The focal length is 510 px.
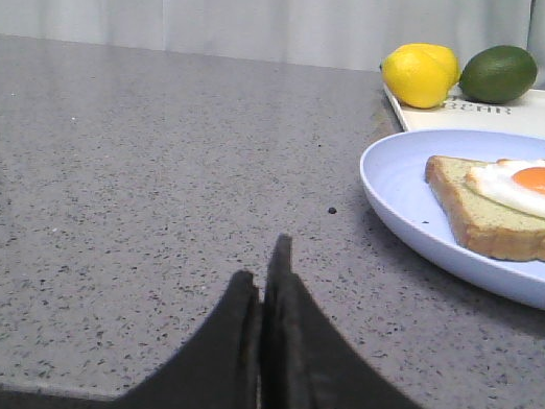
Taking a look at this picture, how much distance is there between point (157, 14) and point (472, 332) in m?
0.662

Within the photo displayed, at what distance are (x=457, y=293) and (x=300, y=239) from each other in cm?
9.0

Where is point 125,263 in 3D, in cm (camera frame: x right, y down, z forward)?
(-7.6, 3.1, 26.7)

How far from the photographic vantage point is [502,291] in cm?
24.3

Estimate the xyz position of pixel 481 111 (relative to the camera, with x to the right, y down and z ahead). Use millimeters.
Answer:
(239, -107, 587)

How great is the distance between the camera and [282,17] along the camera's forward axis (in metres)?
0.739

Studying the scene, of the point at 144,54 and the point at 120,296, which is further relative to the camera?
the point at 144,54

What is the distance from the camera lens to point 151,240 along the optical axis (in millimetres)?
289

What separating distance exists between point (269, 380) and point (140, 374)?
11.9 cm

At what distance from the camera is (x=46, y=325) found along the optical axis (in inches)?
8.75

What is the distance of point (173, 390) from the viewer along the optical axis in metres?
0.069

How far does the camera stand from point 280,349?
9.3 cm

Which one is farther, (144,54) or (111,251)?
(144,54)

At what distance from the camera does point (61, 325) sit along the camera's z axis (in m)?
0.223

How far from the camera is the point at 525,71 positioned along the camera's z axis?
585mm

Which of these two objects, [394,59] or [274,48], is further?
[274,48]

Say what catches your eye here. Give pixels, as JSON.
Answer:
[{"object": "plate", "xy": [406, 211]}]

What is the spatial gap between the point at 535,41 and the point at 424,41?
0.495 ft
